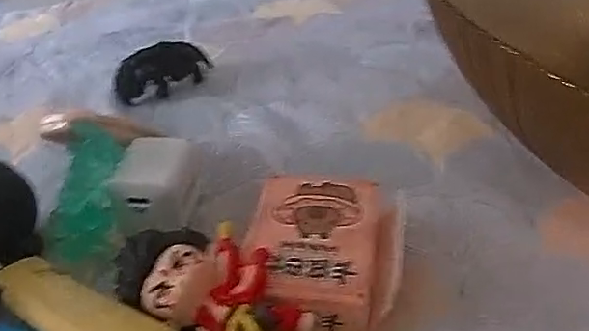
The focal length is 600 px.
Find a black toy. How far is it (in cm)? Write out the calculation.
Pixel: (162, 64)
Edge pixels: (116, 91), (203, 50)
Span in the image = sqrt((203 - 116)^2 + (91 - 50)^2) = 96 px
Real span: about 4.9 cm
Distance = focal length * real span / span in the image = 600 * 4.9 / 96 = 30.6 cm
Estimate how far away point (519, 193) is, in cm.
21.1
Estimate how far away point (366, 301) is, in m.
0.164
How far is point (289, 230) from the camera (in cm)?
18.6
